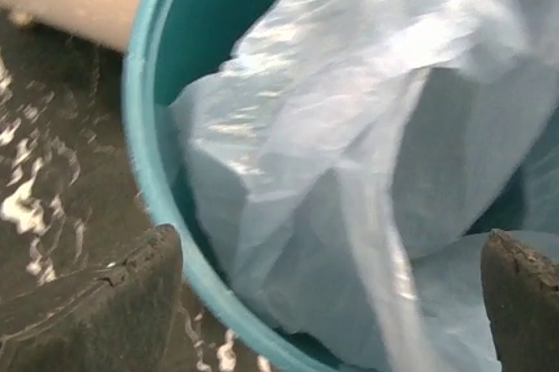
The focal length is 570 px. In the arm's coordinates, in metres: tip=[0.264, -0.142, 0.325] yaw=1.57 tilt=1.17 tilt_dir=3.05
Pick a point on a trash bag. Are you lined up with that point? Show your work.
Trash bag: pixel (374, 149)
Spot straight below the gripper: (304, 258)
Gap right in the picture ≈ 0.011 m
Gap up in the picture ≈ 0.024 m
Picture right, in the arm's axes = (cos(yaw), sin(yaw)) = (cos(1.57), sin(1.57)) = (0.001, 1.000)
Picture up, in the arm's axes = (-sin(yaw), cos(yaw)) = (-1.000, 0.001)
Move = gap right × picture right + gap up × picture up = 0.011 × (0.001, 1.000) + 0.024 × (-1.000, 0.001) = (-0.024, 0.011) m
New position = tip + move = (0.264, -0.142) + (-0.024, 0.011) = (0.240, -0.131) m
Distance to move = √((-0.024)² + 0.011²) = 0.026 m
Lined up (within 0.02 m)? 0.026 ≥ 0.02, so no
